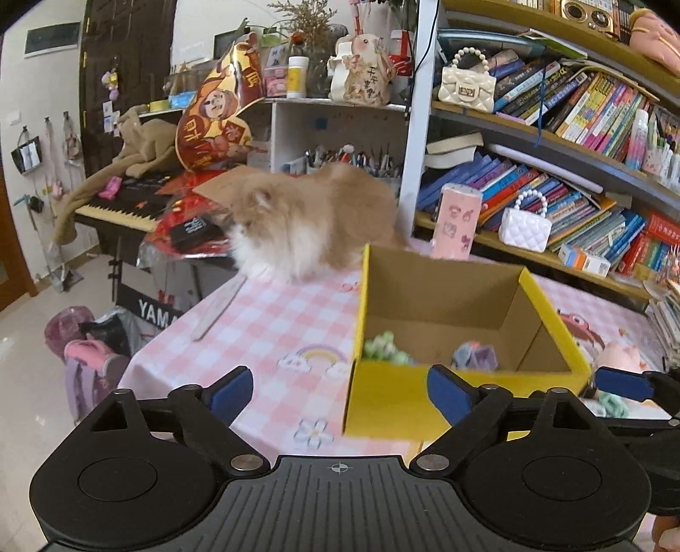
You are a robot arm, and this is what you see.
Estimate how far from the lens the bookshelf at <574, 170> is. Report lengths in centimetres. The distance from the camera to the bookshelf at <574, 170> is 59.8 centimeters.
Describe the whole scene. A cluttered room has a table covered in a pink and white checked cloth, with a fluffy cat and an open box holding small items on it. Behind the table are shelves filled with books and small white handbags, and to the left is a keyboard with a tan cloth draped over it. Black gripper parts with blue pads fill the bottom of the view.
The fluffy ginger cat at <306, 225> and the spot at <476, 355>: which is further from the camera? Comparing the fluffy ginger cat at <306, 225> with the spot at <476, 355>, the object at greater depth is the fluffy ginger cat.
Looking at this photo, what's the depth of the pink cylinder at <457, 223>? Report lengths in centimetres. The pink cylinder at <457, 223> is at a depth of 57.8 centimeters.
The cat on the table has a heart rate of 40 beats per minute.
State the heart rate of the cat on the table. The cat's heart rate is 40 beats per minute.
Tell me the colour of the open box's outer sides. The open box's outer sides are yellow.
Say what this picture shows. A fluffy cat is on a table with a checked cloth, near an open box, with a keyboard and shelves of books behind it.
